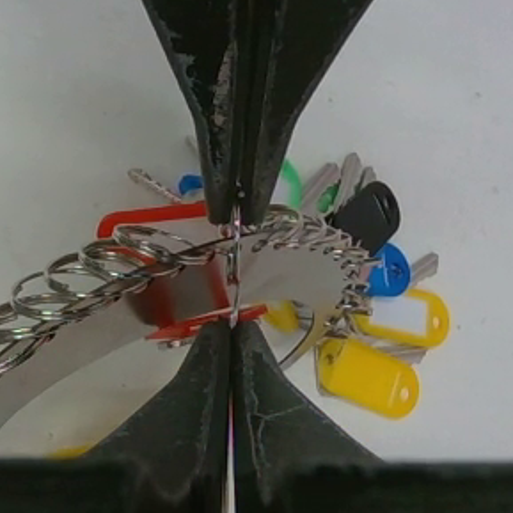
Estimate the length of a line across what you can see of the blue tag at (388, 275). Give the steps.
True size ≈ 2.0 cm
Opposite edges: (388, 244), (388, 295)
Size in pixels = 295 - 244 = 51 px
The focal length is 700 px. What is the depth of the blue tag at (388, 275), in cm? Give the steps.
Distance from the camera = focal length × true size / size in pixels = 700 × 2.0 / 51 = 27.5 cm
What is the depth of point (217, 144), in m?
0.132
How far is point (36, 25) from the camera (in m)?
0.224
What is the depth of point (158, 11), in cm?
10.2
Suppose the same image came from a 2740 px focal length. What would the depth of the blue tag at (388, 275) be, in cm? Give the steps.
Distance from the camera = focal length × true size / size in pixels = 2740 × 2.0 / 51 = 107.5 cm
